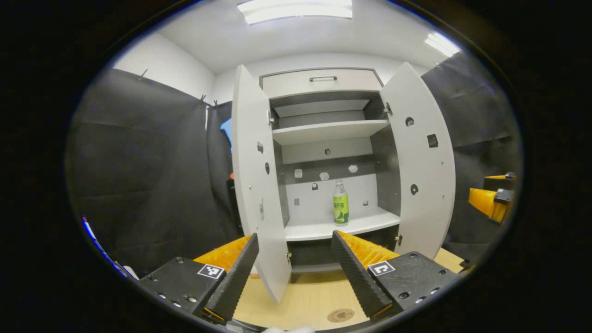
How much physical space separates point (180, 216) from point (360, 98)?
45.26 inches

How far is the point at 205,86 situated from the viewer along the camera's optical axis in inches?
49.04

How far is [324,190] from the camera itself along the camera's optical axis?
28.36 inches

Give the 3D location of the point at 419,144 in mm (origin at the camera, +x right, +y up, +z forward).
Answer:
(356, 78, 306)

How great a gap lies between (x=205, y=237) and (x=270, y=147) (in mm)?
832

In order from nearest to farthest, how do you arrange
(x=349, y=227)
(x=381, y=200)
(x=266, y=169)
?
1. (x=266, y=169)
2. (x=349, y=227)
3. (x=381, y=200)

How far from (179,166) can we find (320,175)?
2.670ft

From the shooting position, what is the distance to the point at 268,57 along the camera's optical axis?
1318 millimetres

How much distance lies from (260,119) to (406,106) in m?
0.447

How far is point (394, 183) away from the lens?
1.625ft

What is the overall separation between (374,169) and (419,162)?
1.256ft

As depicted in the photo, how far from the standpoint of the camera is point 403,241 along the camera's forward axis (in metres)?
0.374

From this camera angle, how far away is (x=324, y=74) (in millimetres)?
477

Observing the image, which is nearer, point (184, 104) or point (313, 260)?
point (313, 260)

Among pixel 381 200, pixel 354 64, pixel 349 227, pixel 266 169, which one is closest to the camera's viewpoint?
pixel 266 169

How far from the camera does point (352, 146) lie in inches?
28.09

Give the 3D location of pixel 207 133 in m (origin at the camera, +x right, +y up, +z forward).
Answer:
(-0.657, 0.294, 0.943)

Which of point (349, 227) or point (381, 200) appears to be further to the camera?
point (381, 200)

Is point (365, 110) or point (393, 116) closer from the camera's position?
point (393, 116)

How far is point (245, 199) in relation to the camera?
240 millimetres

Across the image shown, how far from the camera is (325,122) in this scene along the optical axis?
718mm

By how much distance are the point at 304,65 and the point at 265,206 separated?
1716 millimetres

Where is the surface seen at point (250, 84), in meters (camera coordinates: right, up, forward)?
(-0.115, 0.245, 0.312)
